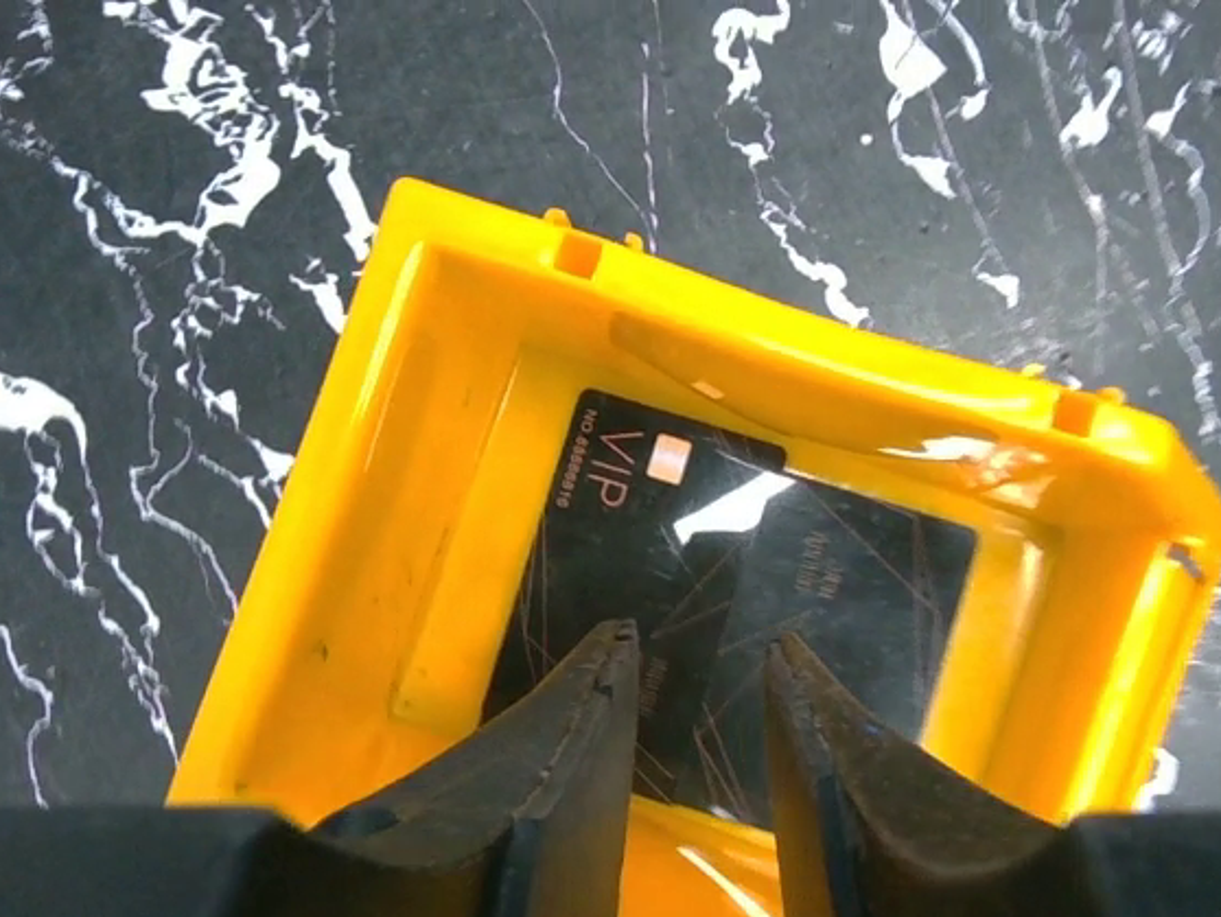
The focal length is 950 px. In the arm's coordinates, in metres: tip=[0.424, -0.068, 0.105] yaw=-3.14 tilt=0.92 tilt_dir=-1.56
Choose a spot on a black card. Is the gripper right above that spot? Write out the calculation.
Black card: pixel (692, 541)
Spot straight below the gripper: (702, 620)
Gap right in the picture ≈ -0.003 m
Gap up in the picture ≈ 0.019 m
Picture right, in the arm's axes = (cos(yaw), sin(yaw)) = (cos(-3.14), sin(-3.14)) = (-1.000, -0.002)
Picture up, in the arm's axes = (-sin(yaw), cos(yaw)) = (0.002, -1.000)
Move = gap right × picture right + gap up × picture up = -0.003 × (-1.000, -0.002) + 0.019 × (0.002, -1.000) = (0.003, -0.019) m
Target = tip + move = (0.424, -0.068) + (0.003, -0.019) = (0.427, -0.087) m
Distance to move = √(0.003² + (-0.019)²) = 0.019 m
Lined up (within 0.02 m)? 0.019 < 0.02, so yes
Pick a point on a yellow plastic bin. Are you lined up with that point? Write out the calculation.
Yellow plastic bin: pixel (403, 541)
Spot straight below the gripper: (702, 620)
Gap right in the picture ≈ -0.063 m
Gap up in the picture ≈ 0.017 m
Picture right, in the arm's axes = (cos(yaw), sin(yaw)) = (cos(-3.14), sin(-3.14)) = (-1.000, -0.002)
Picture up, in the arm's axes = (-sin(yaw), cos(yaw)) = (0.002, -1.000)
Move = gap right × picture right + gap up × picture up = -0.063 × (-1.000, -0.002) + 0.017 × (0.002, -1.000) = (0.063, -0.017) m
Target = tip + move = (0.424, -0.068) + (0.063, -0.017) = (0.487, -0.085) m
Distance to move = √(0.063² + (-0.017)²) = 0.065 m
Lined up (within 0.02 m)? 0.065 ≥ 0.02, so no
